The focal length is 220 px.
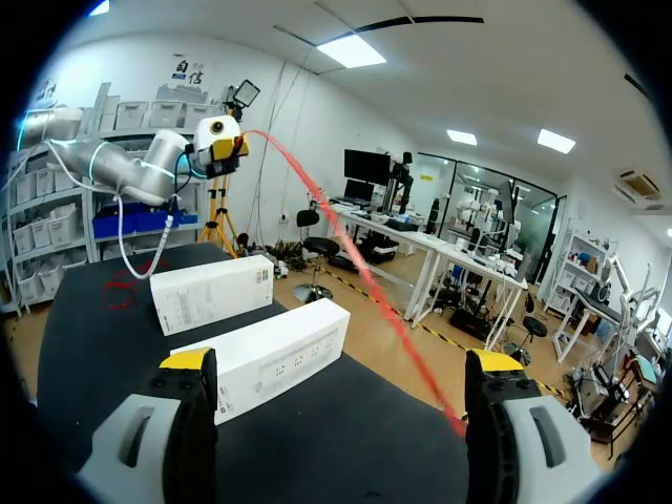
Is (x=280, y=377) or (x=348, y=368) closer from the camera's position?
(x=280, y=377)

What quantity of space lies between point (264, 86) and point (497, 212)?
3301 mm

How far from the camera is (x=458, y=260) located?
149.3 cm

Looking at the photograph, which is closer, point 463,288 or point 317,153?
point 463,288

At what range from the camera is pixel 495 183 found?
169.36 inches

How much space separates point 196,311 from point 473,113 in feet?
12.97

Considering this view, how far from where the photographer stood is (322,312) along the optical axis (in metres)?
0.35

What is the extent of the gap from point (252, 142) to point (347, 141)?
1.73m

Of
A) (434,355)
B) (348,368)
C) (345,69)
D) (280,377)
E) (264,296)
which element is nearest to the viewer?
(280,377)

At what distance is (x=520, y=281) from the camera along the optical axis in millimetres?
1177

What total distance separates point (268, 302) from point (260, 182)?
8.016ft

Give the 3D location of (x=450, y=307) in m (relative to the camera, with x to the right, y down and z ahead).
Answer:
(1.260, 0.577, 2.291)

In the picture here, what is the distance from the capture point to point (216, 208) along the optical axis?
7.002 ft

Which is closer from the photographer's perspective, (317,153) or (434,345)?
(434,345)

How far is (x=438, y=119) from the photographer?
10.543ft

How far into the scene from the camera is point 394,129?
13.867 feet

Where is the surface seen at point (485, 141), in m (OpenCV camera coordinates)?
(2.874, -2.313, 3.287)

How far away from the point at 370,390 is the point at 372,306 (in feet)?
5.91

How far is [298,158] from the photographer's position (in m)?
2.83

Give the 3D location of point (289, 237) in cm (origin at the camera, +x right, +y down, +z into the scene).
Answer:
(-77.9, -28.6, 323.0)

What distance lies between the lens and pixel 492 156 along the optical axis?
394.1 centimetres

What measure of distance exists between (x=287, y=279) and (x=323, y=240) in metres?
0.64

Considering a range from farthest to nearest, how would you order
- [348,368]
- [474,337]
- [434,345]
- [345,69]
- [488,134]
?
[488,134], [345,69], [474,337], [434,345], [348,368]
